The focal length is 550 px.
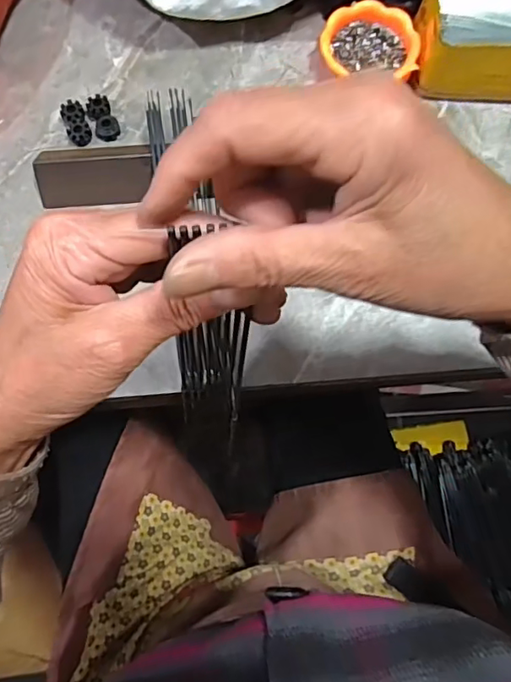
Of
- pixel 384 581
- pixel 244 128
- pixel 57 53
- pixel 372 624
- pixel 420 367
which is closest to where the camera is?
pixel 244 128

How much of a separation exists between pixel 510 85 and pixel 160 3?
0.918ft

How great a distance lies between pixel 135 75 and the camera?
1.491ft

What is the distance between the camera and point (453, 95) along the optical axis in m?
0.453

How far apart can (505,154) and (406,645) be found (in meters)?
0.370

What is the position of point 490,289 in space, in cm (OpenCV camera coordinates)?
(7.3, -1.7, 18.4)

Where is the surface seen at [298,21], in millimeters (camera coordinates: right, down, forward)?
(35, -281, 477)

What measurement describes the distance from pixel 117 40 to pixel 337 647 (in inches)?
18.80

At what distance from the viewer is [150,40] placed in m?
0.463

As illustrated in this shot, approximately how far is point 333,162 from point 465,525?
3.529 feet

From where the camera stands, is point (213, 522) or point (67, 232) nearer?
point (67, 232)

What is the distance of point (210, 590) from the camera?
19.41 inches

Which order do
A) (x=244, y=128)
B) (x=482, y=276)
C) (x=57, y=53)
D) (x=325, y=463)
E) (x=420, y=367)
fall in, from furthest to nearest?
(x=325, y=463), (x=57, y=53), (x=420, y=367), (x=482, y=276), (x=244, y=128)

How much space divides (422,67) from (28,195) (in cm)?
33.1

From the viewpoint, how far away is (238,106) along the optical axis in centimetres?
15.9

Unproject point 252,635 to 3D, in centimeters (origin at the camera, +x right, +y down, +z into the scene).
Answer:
(-0.4, 14.9, 29.2)

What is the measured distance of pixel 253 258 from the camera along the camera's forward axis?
17.6 cm

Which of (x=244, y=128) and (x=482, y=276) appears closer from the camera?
(x=244, y=128)

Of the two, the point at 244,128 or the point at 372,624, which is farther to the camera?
the point at 372,624

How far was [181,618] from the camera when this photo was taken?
0.484 meters

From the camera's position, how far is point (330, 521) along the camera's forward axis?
0.544 meters

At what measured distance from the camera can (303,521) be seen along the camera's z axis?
1.818 ft

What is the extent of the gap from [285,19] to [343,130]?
388 millimetres
